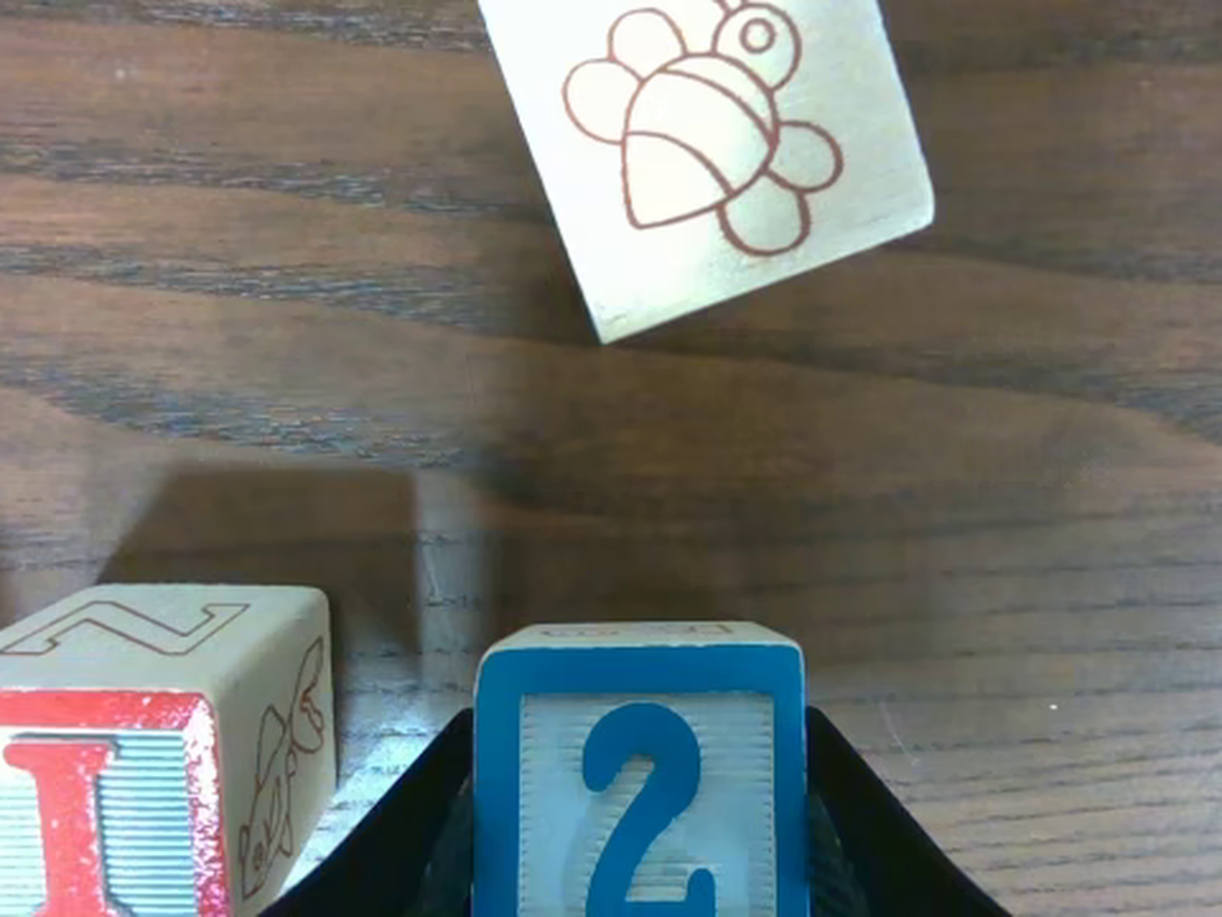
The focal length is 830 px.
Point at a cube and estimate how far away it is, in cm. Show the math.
Position in the image: (714, 110)
Edges: (541, 173), (889, 48)
Apparent span = sqrt((889 - 541)^2 + (173 - 48)^2) = 370 px
Actual span: about 2.9 cm
Depth = focal length * actual span / apparent span = 830 * 2.9 / 370 = 6.5 cm
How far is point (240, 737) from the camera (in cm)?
7.9
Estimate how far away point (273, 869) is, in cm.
8.6
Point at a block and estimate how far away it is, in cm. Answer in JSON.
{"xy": [108, 747], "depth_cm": 7.2}
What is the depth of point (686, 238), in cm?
6.8
